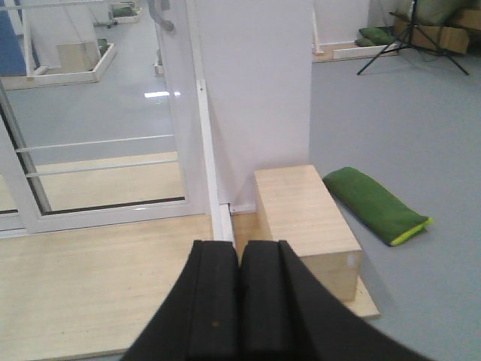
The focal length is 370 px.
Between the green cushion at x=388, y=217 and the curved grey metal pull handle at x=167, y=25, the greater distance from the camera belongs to the green cushion.
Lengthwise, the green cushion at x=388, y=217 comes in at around 0.50 m.
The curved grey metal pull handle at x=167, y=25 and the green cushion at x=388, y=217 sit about 1.19 m from each other.
